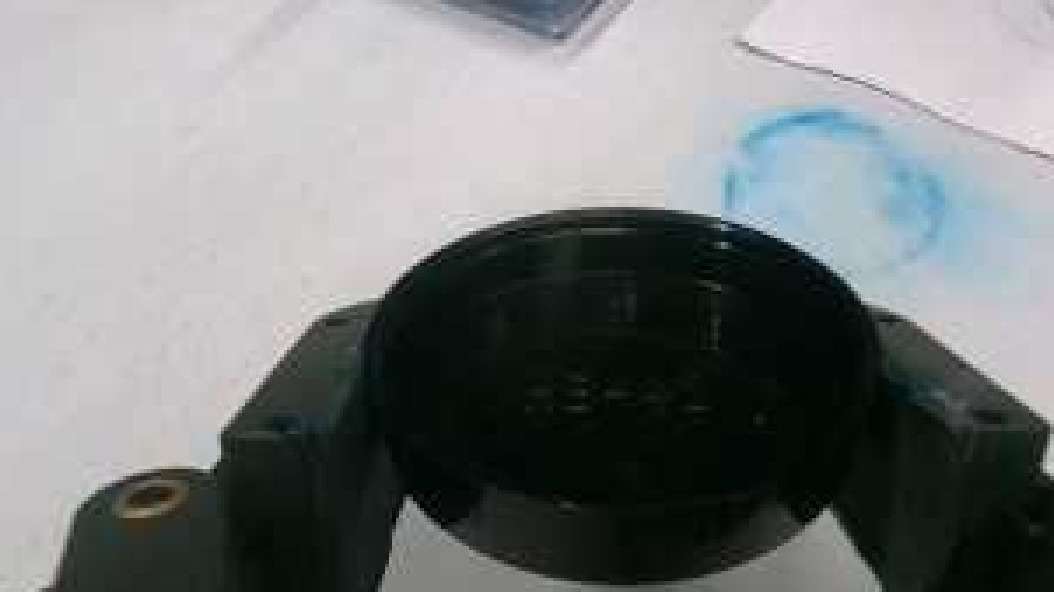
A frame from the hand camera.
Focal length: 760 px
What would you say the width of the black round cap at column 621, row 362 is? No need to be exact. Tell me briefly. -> Roughly 6 cm.
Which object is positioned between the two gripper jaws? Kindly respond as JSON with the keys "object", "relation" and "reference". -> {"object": "round black cap-like object", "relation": "between", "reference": "gripper jaws"}
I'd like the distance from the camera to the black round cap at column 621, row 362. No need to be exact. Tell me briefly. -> 11 cm from the camera.
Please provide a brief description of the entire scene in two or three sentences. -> A dark gripper holds a round, black, shallow cap-like object with raised characters inside it, above a white surface. The surface bears a blue ring-shaped stain and some small specks. Part of a white sheet is visible at the upper right, and the corner of a clear-edged, dark bluish object is visible at the top.
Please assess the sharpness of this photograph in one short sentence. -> The image is somewhat soft and grainy, with fine details slightly blurred.
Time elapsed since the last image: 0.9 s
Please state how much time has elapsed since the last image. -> 0.9 s
